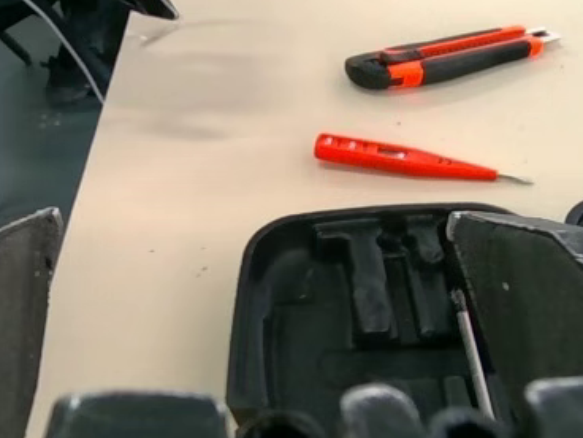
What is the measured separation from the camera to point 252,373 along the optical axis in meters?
0.255

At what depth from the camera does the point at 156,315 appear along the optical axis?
309mm

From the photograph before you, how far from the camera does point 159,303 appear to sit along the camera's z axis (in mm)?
314

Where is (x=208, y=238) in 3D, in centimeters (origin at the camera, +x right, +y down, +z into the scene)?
(-4.6, 1.1, 34.6)

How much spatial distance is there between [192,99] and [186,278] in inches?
6.50

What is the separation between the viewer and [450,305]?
11.41 inches

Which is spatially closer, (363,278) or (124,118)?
(363,278)

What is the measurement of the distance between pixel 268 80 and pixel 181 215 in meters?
0.145

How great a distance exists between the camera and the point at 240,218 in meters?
0.357

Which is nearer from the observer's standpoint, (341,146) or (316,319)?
(316,319)

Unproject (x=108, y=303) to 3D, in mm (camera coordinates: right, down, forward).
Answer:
(-94, 44, 314)

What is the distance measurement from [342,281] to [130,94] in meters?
0.231

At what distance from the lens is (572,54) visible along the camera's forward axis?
0.469 meters

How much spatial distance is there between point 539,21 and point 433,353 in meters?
0.332

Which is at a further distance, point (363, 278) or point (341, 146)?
point (341, 146)

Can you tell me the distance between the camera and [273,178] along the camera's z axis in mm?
380

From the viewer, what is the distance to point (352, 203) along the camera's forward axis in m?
0.364
